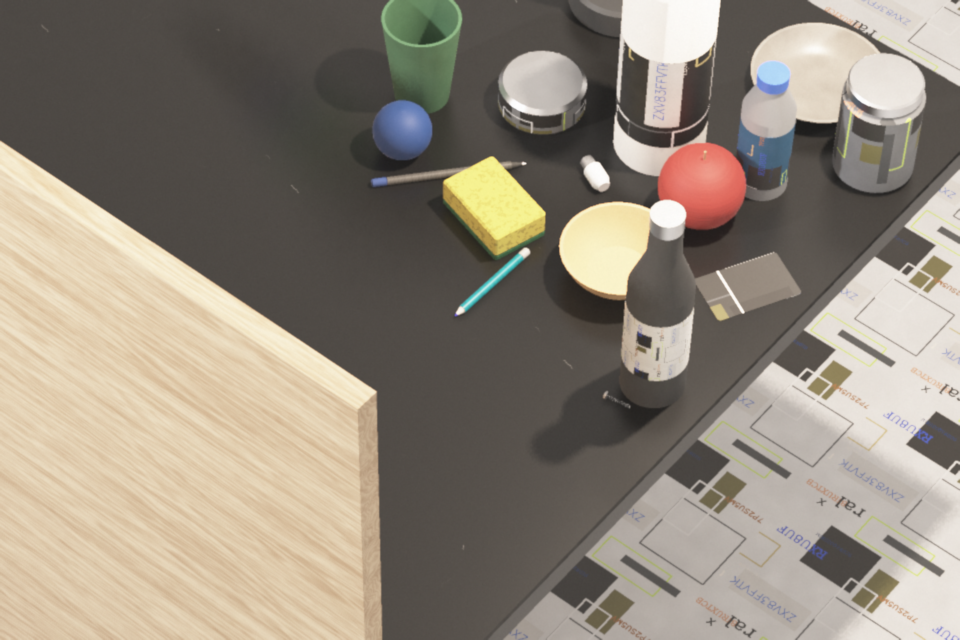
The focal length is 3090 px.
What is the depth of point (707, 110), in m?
2.914
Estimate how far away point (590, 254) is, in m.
2.873
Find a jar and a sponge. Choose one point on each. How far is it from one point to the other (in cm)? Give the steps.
Jar: pixel (879, 123), depth ≈ 285.2 cm
Sponge: pixel (494, 208), depth ≈ 287.2 cm
Gap in the image plane ≈ 36.3 cm
Depth gap = 287.2 - 285.2 = 2.0 cm
Distance = sqrt(gap in the image plane^2 + depth gap^2) = sqrt(36.3^2 + 2.0^2) = 36.4 cm
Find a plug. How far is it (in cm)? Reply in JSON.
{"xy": [595, 173], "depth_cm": 292.1}
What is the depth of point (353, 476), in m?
2.210
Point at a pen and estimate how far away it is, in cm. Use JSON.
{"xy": [493, 281], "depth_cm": 284.9}
